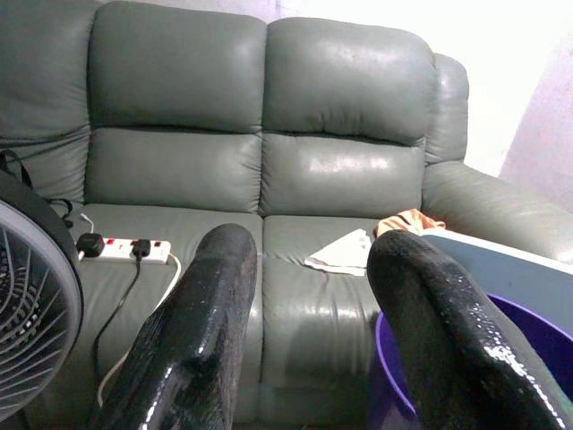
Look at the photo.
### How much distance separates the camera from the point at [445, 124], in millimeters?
About 1193 millimeters

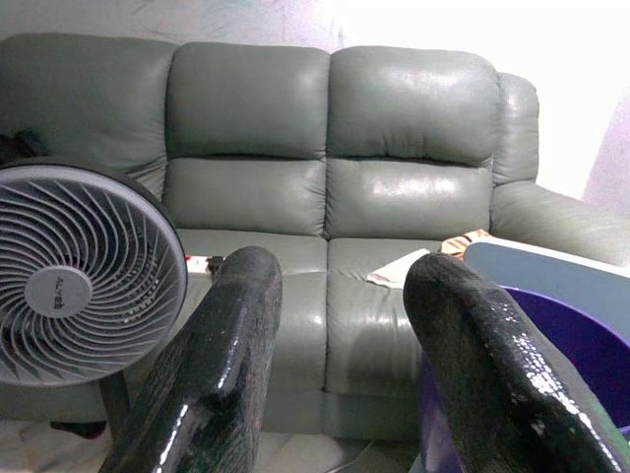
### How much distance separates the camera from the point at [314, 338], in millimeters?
About 805 millimeters

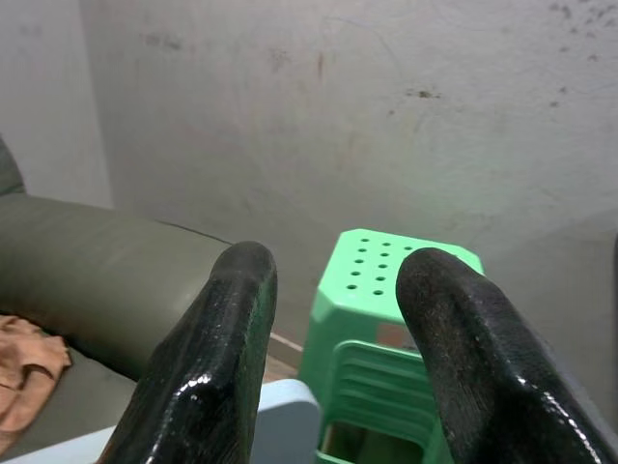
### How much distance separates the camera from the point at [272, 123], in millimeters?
About 917 millimeters

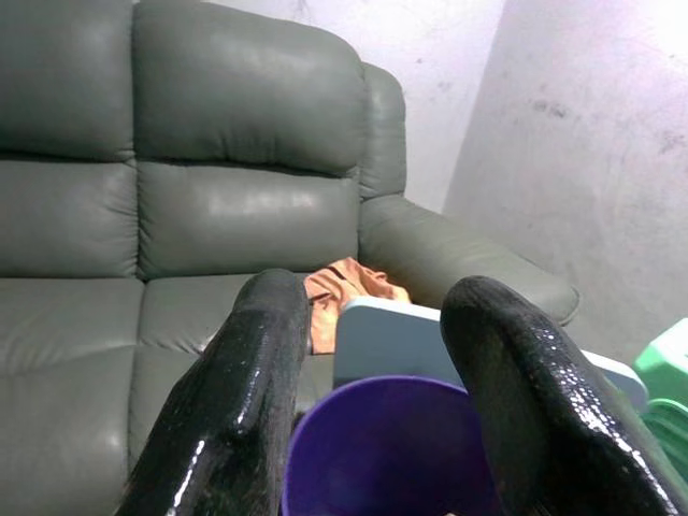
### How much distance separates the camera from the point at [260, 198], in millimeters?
About 995 millimeters

